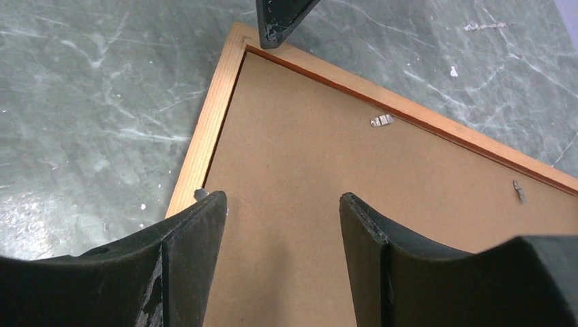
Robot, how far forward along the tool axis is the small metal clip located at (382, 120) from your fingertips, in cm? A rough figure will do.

10

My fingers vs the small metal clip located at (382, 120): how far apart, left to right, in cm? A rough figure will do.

8 right

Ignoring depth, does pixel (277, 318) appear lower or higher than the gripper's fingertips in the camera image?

lower

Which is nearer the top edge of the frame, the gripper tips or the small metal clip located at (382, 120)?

the small metal clip located at (382, 120)

